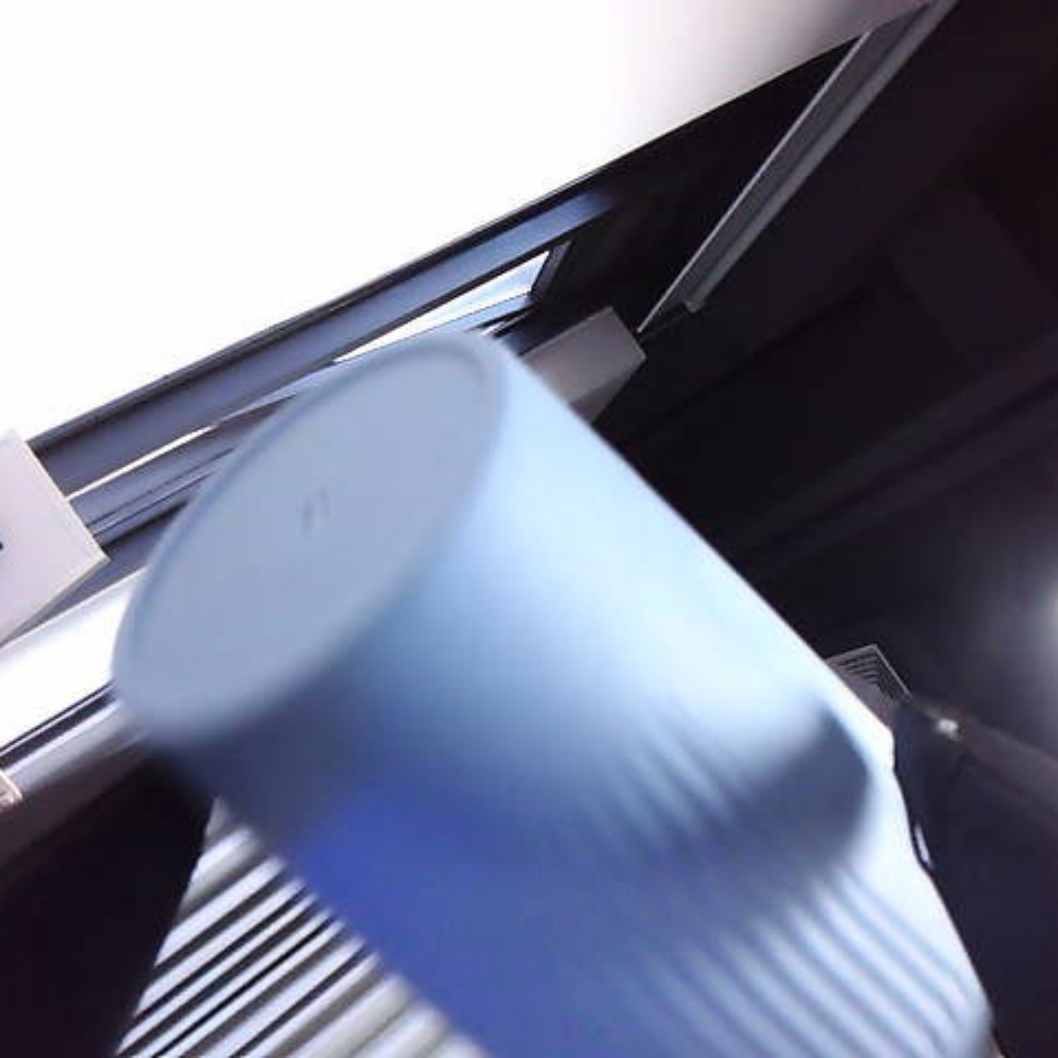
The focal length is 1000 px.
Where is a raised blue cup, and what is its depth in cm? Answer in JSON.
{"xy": [497, 708], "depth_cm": 10.3}
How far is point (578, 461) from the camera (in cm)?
11.6
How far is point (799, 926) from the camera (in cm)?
11.1
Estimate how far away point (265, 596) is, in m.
0.11
